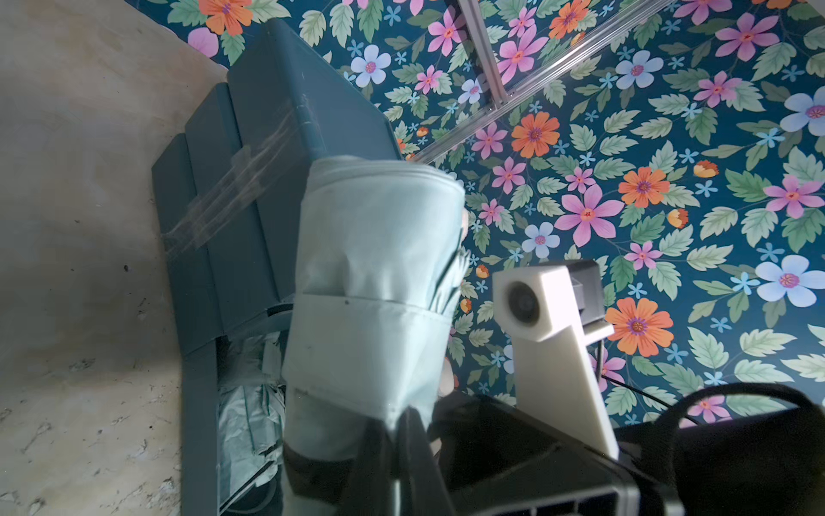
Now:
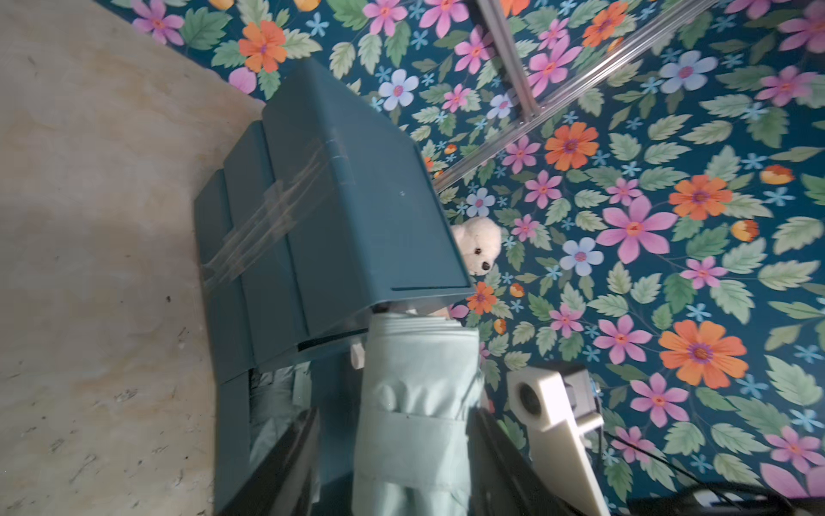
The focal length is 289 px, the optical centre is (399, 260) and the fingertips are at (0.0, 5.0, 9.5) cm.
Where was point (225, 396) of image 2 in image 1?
[191, 367]
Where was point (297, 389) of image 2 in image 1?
[266, 359]
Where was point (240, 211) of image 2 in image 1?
[204, 179]
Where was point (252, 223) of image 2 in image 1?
[217, 190]
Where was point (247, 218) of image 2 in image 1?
[213, 185]
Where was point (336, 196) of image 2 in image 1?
[306, 162]
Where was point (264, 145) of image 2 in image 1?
[230, 109]
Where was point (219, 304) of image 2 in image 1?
[183, 273]
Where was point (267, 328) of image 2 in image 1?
[236, 295]
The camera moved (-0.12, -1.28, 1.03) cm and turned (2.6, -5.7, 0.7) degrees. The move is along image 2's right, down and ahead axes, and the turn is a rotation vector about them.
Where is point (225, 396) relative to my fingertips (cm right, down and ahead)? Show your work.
Match in image 1: (191, 367)
Lens distortion: small, but non-square pixels can throw off triangulation
Depth by eye ≈ 26.8 cm
Right of the camera ≈ -16.2 cm
Down from the camera ≈ 11.9 cm
Offset = (right, down, depth) − fingertips = (-16.2, 11.9, 26.8) − (0.0, 5.0, 9.5) = (-16.2, 6.9, 17.3) cm
Between the fingers? no
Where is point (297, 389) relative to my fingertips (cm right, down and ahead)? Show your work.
Match in image 1: (266, 359)
Lens distortion: small, but non-square pixels can throw off triangulation
Depth by eye ≈ 29.8 cm
Right of the camera ≈ -10.5 cm
Down from the camera ≈ 12.5 cm
Offset = (right, down, depth) − fingertips = (-10.5, 12.5, 29.8) − (0.0, 5.0, 9.5) = (-10.5, 7.5, 20.3) cm
Between the fingers? no
